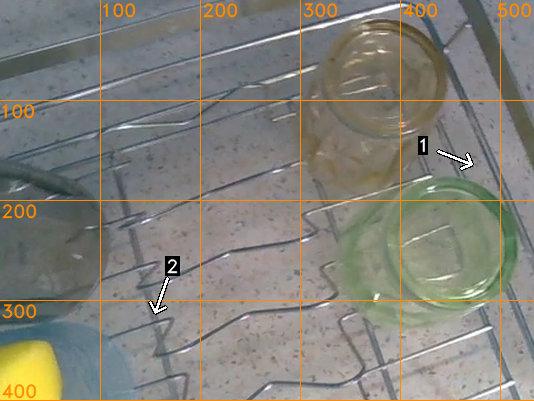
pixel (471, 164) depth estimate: 31 centimeters.
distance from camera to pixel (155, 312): 30 centimeters.
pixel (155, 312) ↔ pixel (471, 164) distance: 21 centimeters.
